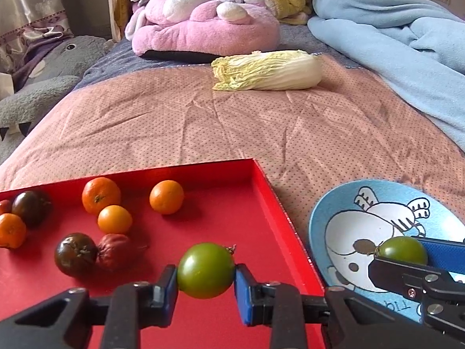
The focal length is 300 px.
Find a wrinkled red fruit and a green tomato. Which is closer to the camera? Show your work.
Wrinkled red fruit: at (119, 252), depth ≈ 23.5 cm
Green tomato: at (207, 267), depth ≈ 14.1 cm
Comparison: 14.1 < 23.5
Answer: green tomato
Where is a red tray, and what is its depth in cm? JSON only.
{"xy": [231, 203], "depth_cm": 31.0}
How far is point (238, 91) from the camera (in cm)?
50.5
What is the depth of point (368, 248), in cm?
26.4
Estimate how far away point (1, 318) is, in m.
0.20
